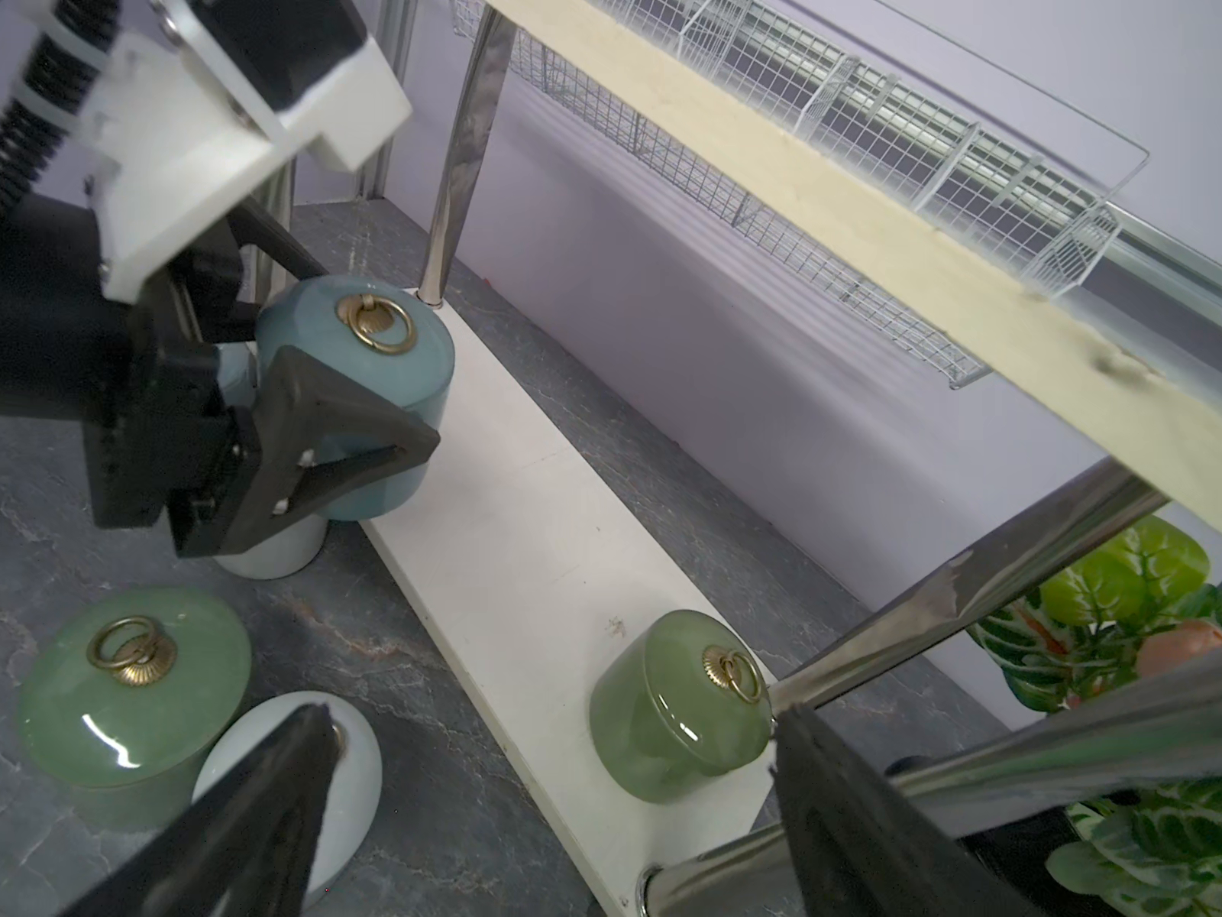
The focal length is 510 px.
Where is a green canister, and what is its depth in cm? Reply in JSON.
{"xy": [677, 701], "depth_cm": 25.6}
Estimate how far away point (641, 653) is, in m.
0.275
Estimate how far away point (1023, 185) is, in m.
0.411
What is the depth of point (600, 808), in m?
0.282
